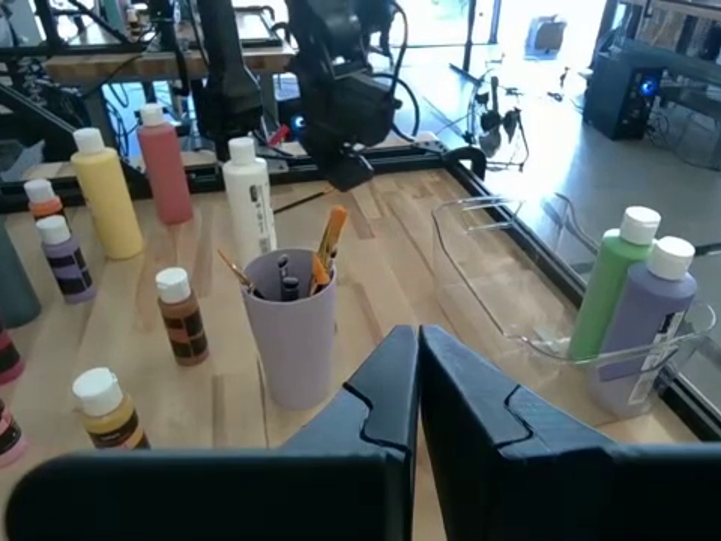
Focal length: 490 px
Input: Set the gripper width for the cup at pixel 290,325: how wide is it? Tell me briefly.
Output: About 68 mm, judging by the image.
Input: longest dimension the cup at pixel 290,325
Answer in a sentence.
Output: I'd put the cup at pixel 290,325 at 143 mm.
